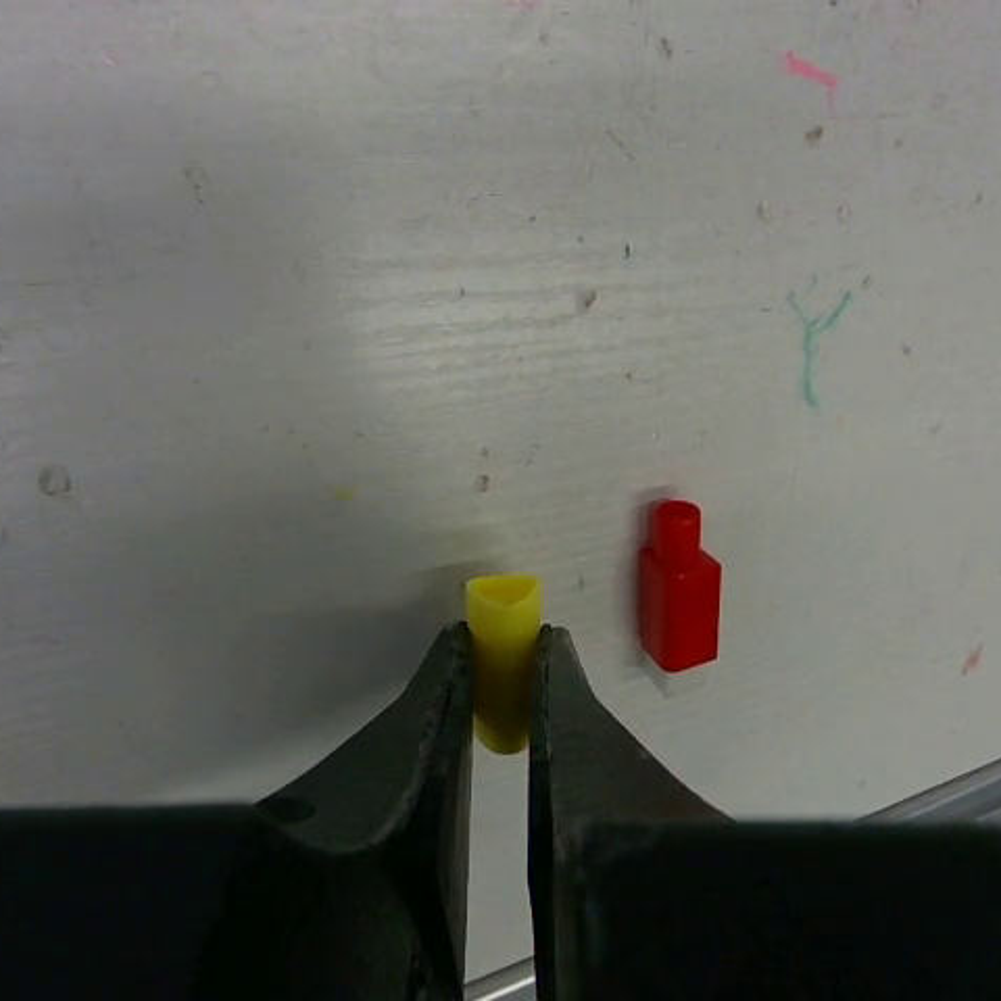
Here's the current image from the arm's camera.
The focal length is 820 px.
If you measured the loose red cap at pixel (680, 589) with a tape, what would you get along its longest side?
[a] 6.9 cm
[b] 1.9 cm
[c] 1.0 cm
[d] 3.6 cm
d
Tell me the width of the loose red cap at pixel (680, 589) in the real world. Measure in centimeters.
1.6 cm
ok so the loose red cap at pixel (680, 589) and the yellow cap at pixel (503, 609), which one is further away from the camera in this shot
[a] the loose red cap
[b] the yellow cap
a
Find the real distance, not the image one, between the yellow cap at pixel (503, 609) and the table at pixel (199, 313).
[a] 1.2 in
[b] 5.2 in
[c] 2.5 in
c
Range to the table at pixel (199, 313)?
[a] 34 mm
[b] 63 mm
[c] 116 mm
c
